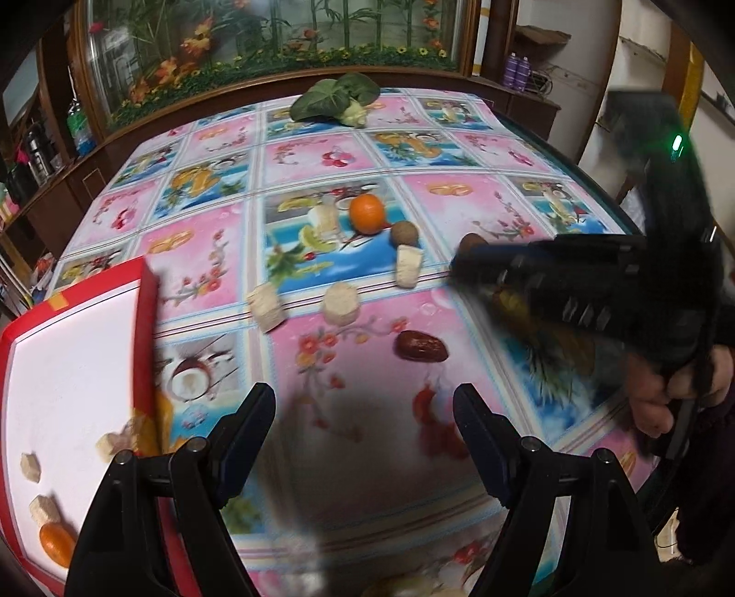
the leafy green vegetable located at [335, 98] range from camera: 33.5 centimetres.
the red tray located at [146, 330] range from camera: 15.4 centimetres.
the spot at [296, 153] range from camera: 31.4 centimetres.
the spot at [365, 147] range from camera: 32.2 centimetres.
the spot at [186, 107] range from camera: 77.5 centimetres.
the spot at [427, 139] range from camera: 35.2 centimetres.
